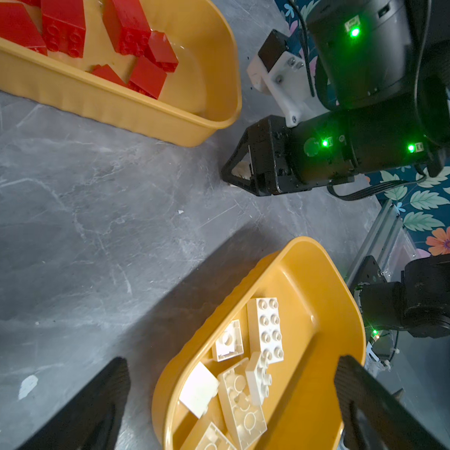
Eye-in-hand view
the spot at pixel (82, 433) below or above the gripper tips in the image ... below
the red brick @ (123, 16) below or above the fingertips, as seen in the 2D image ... above
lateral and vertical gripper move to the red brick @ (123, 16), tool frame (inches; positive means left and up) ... 4.5, 6.0
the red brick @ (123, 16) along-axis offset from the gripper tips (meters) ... 0.259
